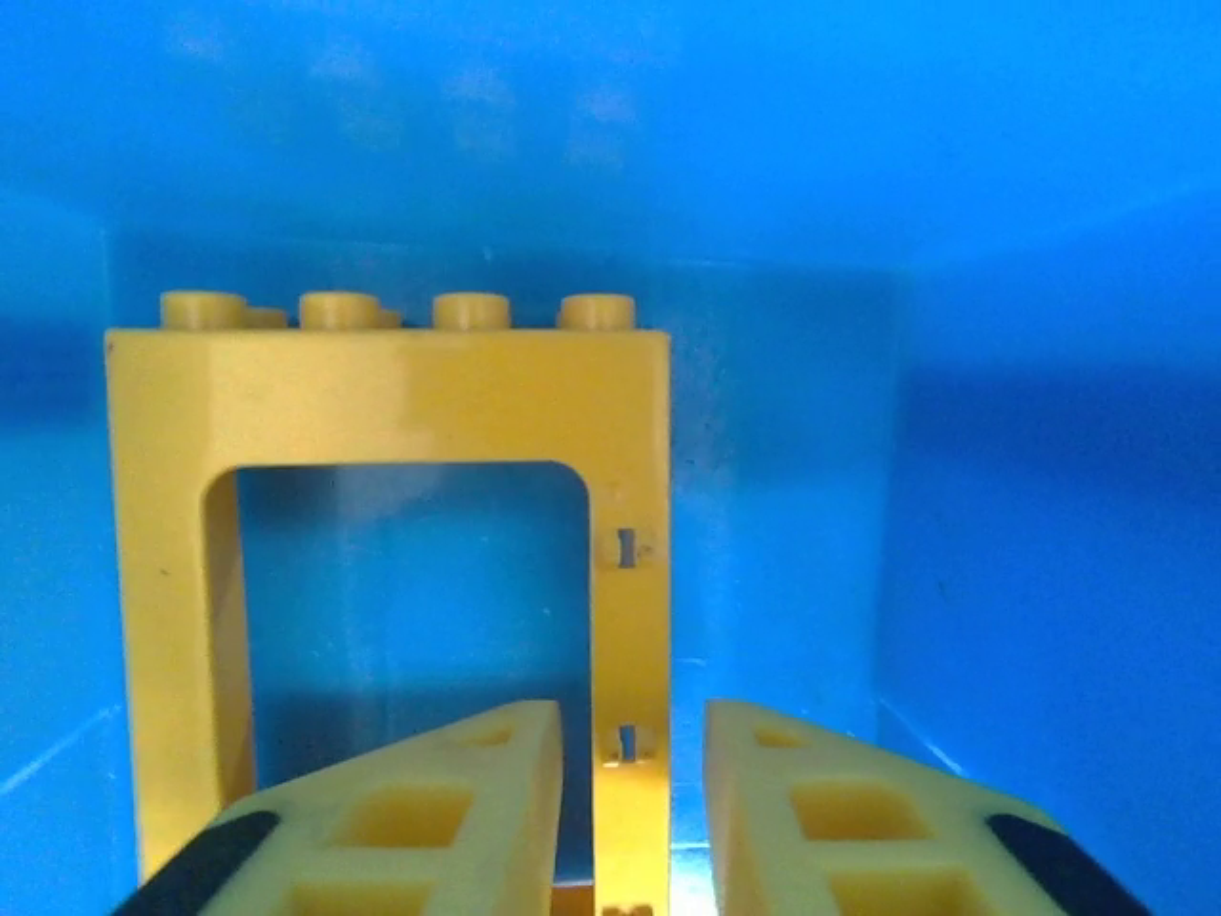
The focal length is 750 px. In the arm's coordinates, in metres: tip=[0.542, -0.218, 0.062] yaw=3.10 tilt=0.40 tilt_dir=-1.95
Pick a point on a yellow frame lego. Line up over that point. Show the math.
Yellow frame lego: at (222, 392)
Spot straight below the gripper: (630, 740)
Offset right in the picture ~ -0.044 m
Offset up in the picture ~ 0.043 m
Picture right, in the arm's axes = (cos(yaw), sin(yaw)) = (cos(3.10), sin(3.10)) = (-0.999, 0.042)
Picture up, in the arm's axes = (-sin(yaw), cos(yaw)) = (-0.042, -0.999)
Move = offset right * picture right + offset up * picture up = -0.044 * (-0.999, 0.042) + 0.043 * (-0.042, -0.999) = (0.042, -0.045) m
Goal = tip + move = (0.542, -0.218) + (0.042, -0.045) = (0.584, -0.263) m
Length of the move = sqrt(0.042**2 + (-0.045)**2) = 0.062 m
Lined up before the move (within 0.02 m)? 0.062 >= 0.02, so no
